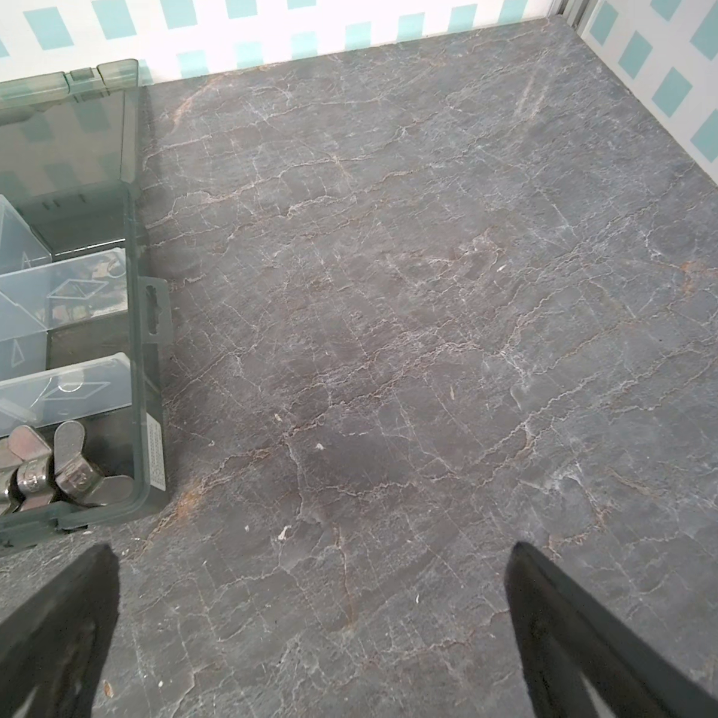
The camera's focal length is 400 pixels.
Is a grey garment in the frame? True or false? False
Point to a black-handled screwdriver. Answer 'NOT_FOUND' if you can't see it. NOT_FOUND
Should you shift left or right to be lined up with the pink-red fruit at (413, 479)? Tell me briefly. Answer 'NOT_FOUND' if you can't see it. NOT_FOUND
Which way is the case at (146, 422), left or right of the gripper jaws? Tell me briefly. Answer 'NOT_FOUND' if you can't see it. Pretty sure it's left.
